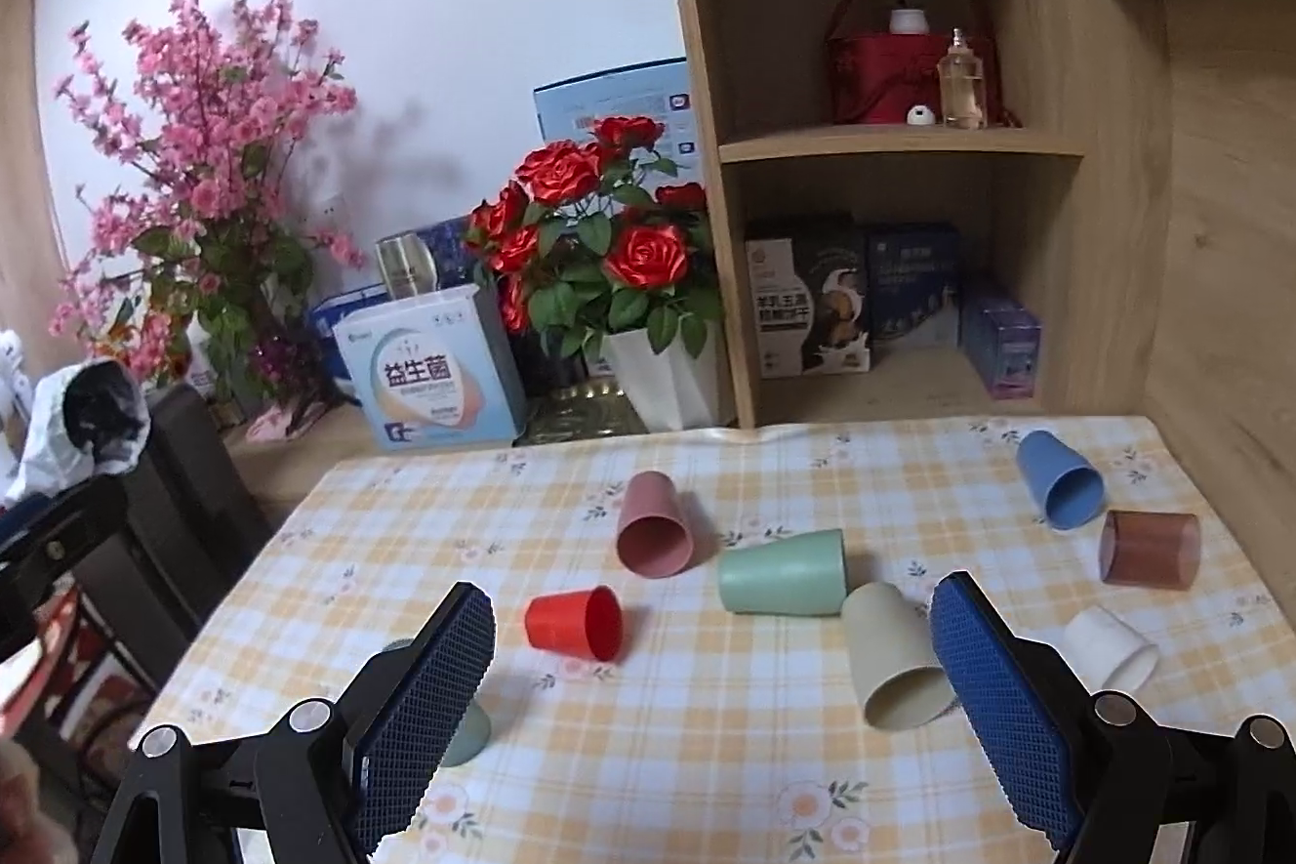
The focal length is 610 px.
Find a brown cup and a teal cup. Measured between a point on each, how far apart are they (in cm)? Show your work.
Brown cup: at (1153, 552), depth ≈ 41.8 cm
Teal cup: at (794, 574), depth ≈ 47.1 cm
Gap in the image plane ≈ 32.3 cm
Depth gap = 47.1 - 41.8 = 5.3 cm
Straight-line distance = sqrt(gap in the image plane^2 + depth gap^2) = sqrt(32.3^2 + 5.3^2) = 32.7 cm
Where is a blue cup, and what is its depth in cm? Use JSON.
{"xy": [1066, 485], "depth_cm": 54.3}
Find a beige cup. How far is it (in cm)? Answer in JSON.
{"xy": [881, 658], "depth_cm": 37.8}
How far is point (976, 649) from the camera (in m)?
0.092
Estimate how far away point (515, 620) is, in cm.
53.6
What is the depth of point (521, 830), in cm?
34.9
